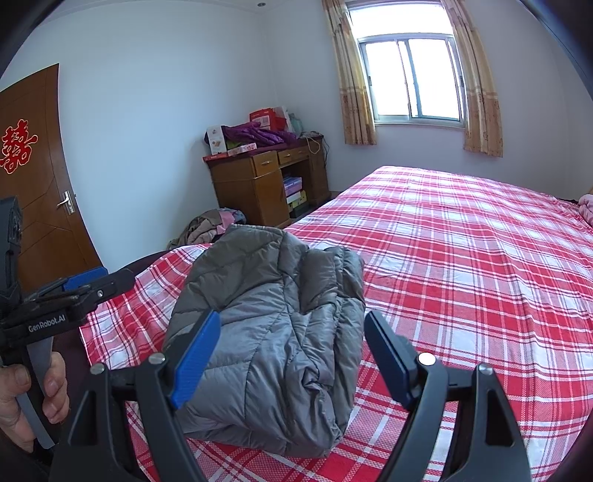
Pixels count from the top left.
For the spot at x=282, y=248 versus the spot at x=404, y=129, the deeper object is the spot at x=404, y=129.
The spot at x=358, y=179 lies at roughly 7.4 feet from the camera.
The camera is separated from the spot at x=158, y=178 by 4.9 feet.
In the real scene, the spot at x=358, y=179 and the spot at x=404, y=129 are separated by 2.5 feet, point to point.
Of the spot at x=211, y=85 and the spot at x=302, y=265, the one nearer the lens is the spot at x=302, y=265.
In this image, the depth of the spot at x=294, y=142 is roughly 6.0 feet.
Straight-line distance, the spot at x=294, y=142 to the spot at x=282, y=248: 5.9 feet.
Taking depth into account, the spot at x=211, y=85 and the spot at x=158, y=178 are 3.4 feet apart.
